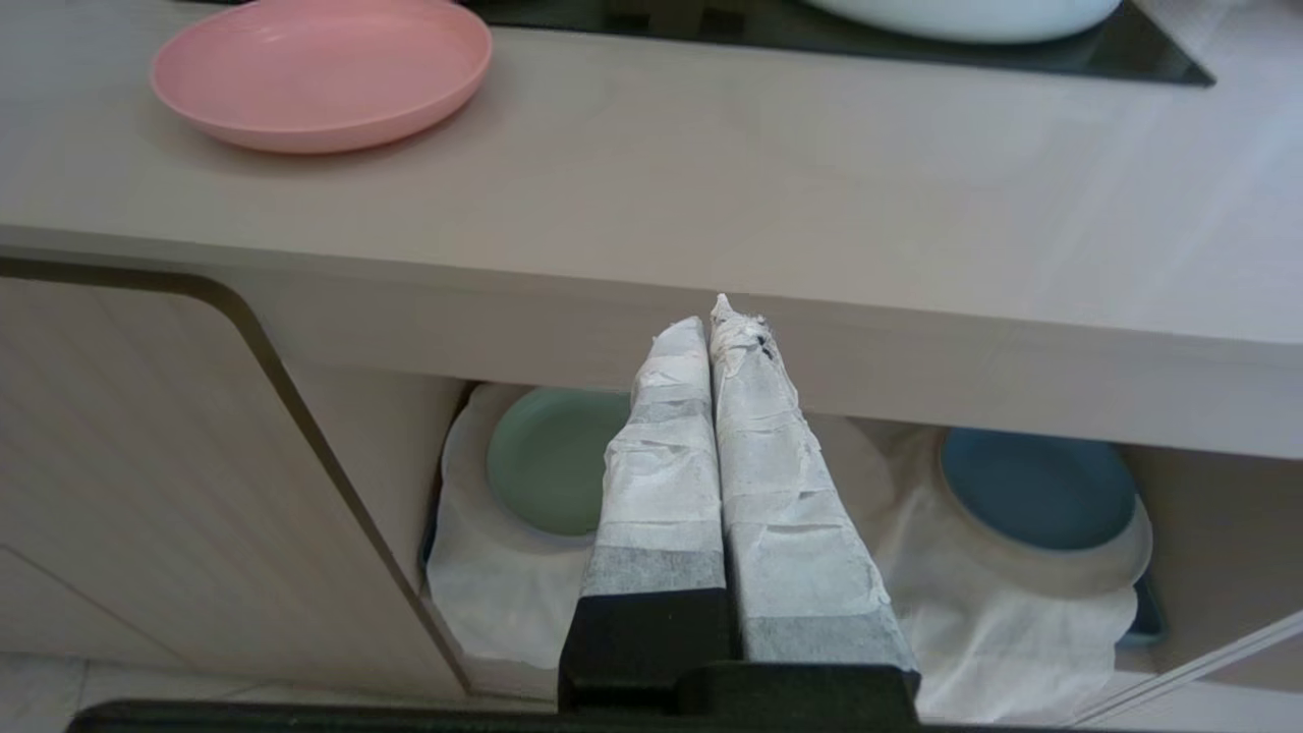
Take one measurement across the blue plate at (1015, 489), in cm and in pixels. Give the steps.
Physical size: about 19.9 cm
Edge pixels: (946, 483), (1135, 502)
Apparent size = sqrt((1135 - 946)^2 + (502 - 483)^2) = 190 px
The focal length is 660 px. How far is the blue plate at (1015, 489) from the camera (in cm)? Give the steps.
Depth = focal length * physical size / apparent size = 660 * 19.9 / 190 = 69.1 cm
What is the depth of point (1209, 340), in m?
0.31
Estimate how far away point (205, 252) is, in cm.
31.7
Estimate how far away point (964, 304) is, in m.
0.31
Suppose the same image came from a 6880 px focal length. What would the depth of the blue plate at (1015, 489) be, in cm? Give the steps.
Depth = focal length * physical size / apparent size = 6880 * 19.9 / 190 = 720.6 cm
